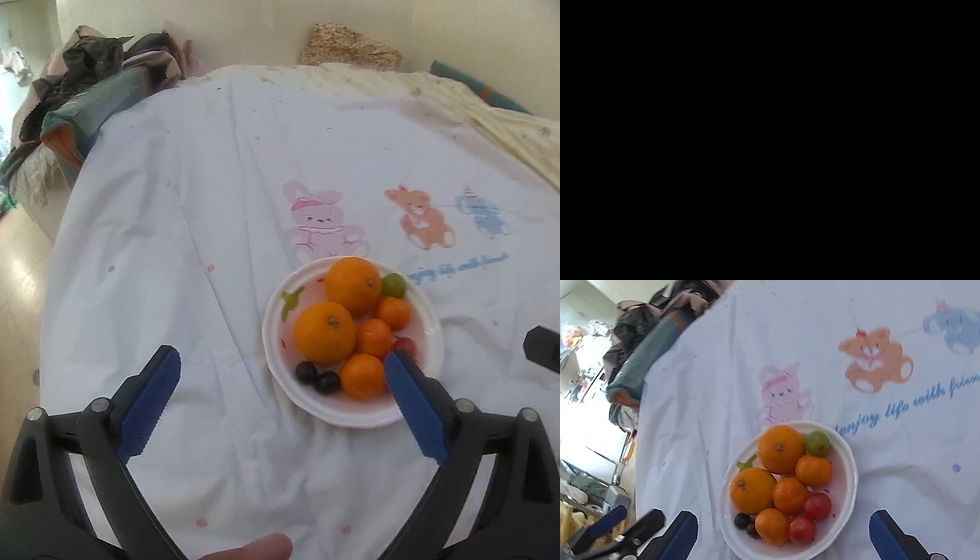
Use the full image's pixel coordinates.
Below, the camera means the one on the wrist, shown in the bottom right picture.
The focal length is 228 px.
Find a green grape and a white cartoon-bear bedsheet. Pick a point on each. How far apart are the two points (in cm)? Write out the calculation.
Green grape: pixel (817, 442), depth ≈ 26.9 cm
White cartoon-bear bedsheet: pixel (957, 500), depth ≈ 17.1 cm
Difference in the image plane ≈ 14.4 cm
Depth difference = 26.9 - 17.1 = 9.8 cm
Straight-line distance = √(difference in the image plane² + depth difference²) = √(14.4² + 9.8²) = 17.4 cm
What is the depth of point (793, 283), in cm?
57.6
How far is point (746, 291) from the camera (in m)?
0.65
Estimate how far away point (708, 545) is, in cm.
29.8
